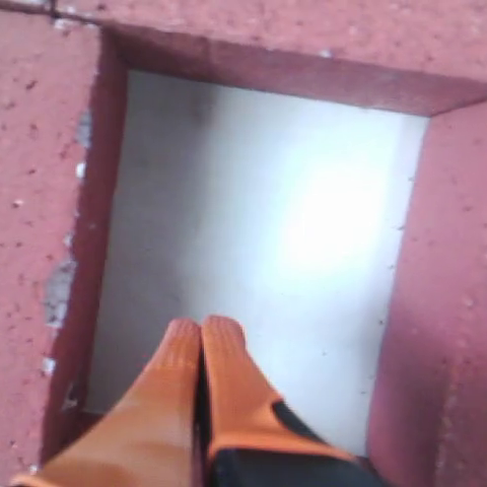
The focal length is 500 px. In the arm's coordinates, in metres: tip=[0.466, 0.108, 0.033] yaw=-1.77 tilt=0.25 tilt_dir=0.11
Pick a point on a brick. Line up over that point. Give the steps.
Brick: pixel (451, 418)
Spot straight below the gripper: (213, 295)
Gap right in the image ≈ 0.061 m
Gap up in the image ≈ -0.015 m
Image right, in the arm's axes = (cos(yaw), sin(yaw)) = (cos(-1.77), sin(-1.77)) = (-0.198, -0.980)
Image up, in the arm's axes = (-sin(yaw), cos(yaw)) = (0.980, -0.198)
Move = gap right × image right + gap up × image up = 0.061 × (-0.198, -0.980) + (-0.015) × (0.980, -0.198) = (-0.027, -0.057) m
Goal = tip + move = (0.466, 0.108) + (-0.027, -0.057) = (0.439, 0.051) m
Distance to move = √((-0.027)² + (-0.057)²) = 0.063 m
Lined up before the move (within 0.02 m)? 0.063 ≥ 0.02, so no
